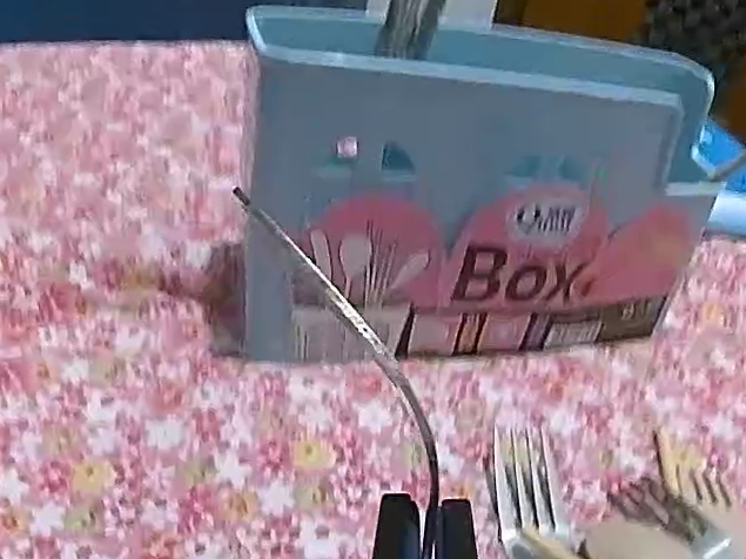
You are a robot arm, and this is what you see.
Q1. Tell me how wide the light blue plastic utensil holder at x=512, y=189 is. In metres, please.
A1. 0.130 metres

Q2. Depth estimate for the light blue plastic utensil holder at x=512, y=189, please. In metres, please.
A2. 0.237 metres

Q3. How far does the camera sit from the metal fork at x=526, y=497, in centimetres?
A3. 23.1 centimetres

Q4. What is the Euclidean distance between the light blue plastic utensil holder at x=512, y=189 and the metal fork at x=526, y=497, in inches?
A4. 4.0 inches

